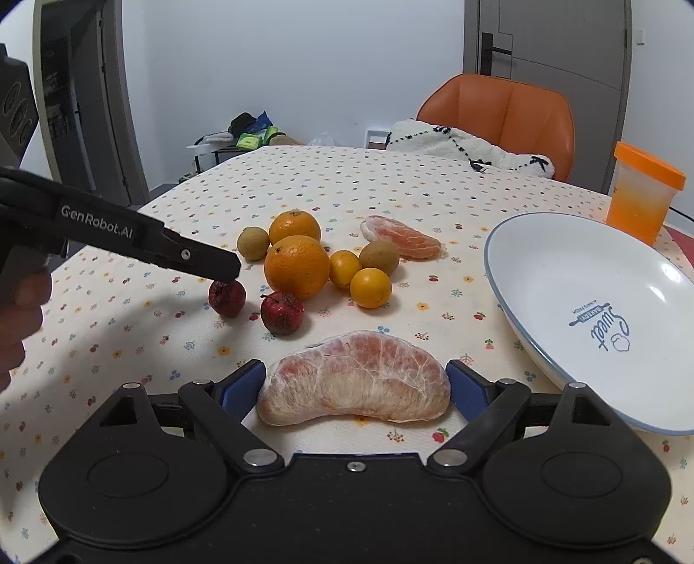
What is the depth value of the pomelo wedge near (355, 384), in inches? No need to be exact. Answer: 6 inches
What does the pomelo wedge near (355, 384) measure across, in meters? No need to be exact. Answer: 0.04 meters
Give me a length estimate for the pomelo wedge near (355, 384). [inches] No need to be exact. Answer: 3 inches
